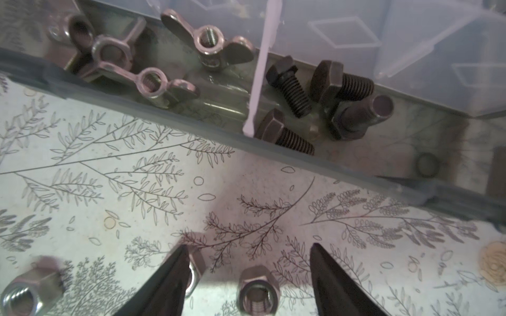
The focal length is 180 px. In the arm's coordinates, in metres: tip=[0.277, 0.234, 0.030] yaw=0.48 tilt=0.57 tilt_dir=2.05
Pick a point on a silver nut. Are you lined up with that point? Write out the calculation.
Silver nut: at (259, 290)
Where the gripper would land: (251, 242)
Offset right in the picture ~ 0.005 m
Offset up in the picture ~ -0.027 m
Picture right, in the arm's axes = (cos(yaw), sin(yaw)) = (cos(0.48), sin(0.48)) = (0.887, 0.462)
Picture up, in the arm's axes = (-sin(yaw), cos(yaw)) = (-0.462, 0.887)
Move = offset right * picture right + offset up * picture up = 0.005 * (0.887, 0.462) + (-0.027) * (-0.462, 0.887) = (0.017, -0.022) m
New position = tip + move = (0.277, 0.234) + (0.017, -0.022) = (0.294, 0.212) m
Distance to move = sqrt(0.017**2 + (-0.022)**2) = 0.028 m
Lined up (within 0.02 m)? 0.028 >= 0.02, so no
